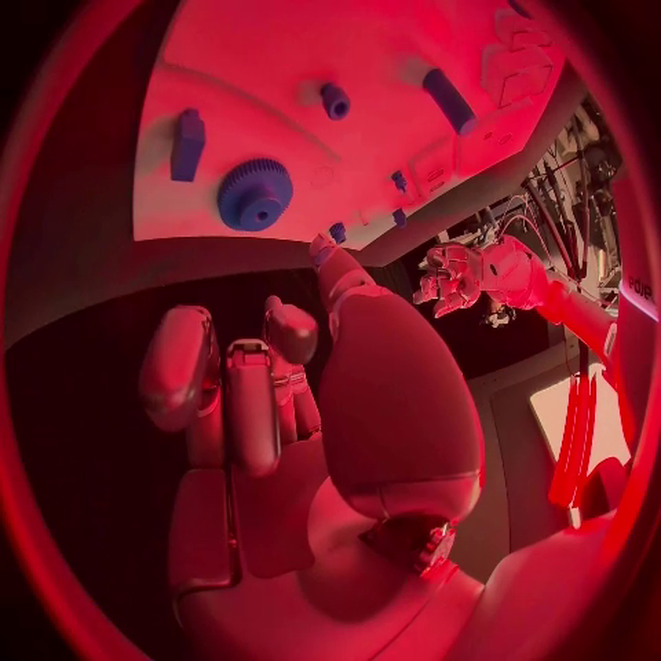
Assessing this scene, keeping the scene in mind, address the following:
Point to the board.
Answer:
(344, 57)

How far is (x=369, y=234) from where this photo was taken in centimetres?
33.5

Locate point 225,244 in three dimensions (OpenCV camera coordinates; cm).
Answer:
(-10.4, -7.2, 16.9)

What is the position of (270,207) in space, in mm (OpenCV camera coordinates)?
(-41, -73, 123)

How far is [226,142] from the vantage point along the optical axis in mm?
79

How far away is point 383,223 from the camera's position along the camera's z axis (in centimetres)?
31.0

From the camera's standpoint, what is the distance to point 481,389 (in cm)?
205.5

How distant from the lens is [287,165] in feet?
0.392

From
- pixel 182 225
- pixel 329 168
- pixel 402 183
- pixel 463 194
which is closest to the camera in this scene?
pixel 182 225

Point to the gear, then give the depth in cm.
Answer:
(254, 193), 10.9 cm

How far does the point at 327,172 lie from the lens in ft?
0.475

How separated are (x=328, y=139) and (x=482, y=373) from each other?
3262 mm

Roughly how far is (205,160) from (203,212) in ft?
0.142

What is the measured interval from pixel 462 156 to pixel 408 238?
32.7cm

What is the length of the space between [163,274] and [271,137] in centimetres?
15.2

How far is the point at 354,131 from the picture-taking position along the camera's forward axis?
0.360 ft

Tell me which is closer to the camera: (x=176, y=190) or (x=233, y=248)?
(x=176, y=190)

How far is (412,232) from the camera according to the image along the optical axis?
43.5 centimetres
